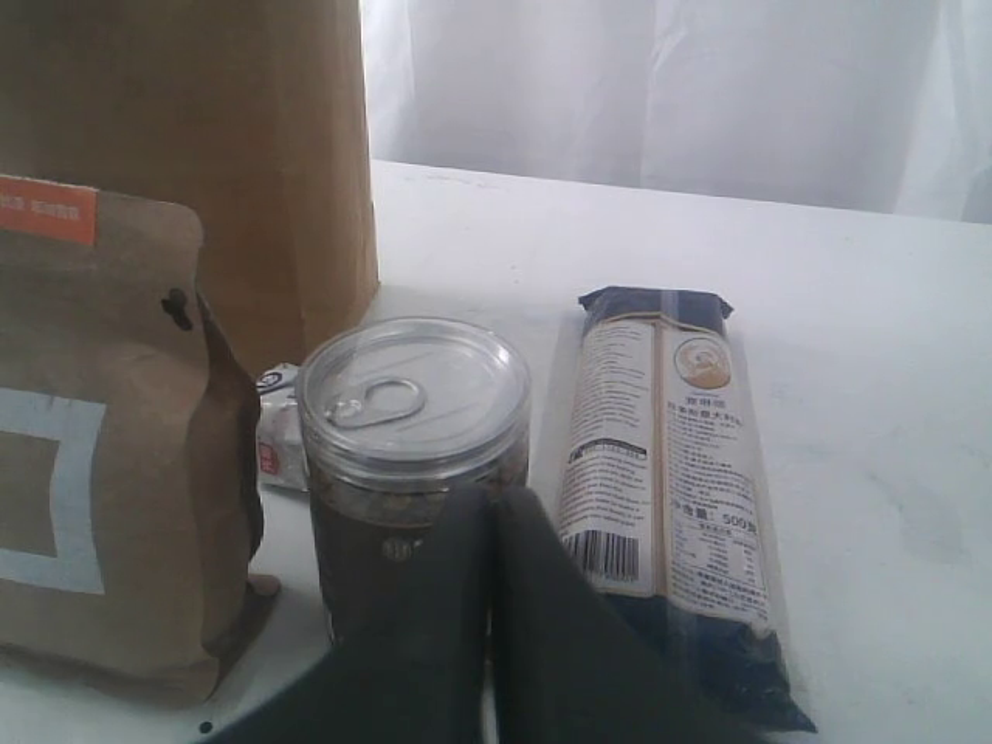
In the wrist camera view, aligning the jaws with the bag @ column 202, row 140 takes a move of 12.2 centimeters left and 3.7 centimeters up.
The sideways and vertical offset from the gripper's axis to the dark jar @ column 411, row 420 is 2.5 centimeters left and 4.0 centimeters down.
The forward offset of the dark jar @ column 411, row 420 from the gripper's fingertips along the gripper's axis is 12.3 centimeters.
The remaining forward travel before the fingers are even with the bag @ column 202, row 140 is 23.8 centimeters.
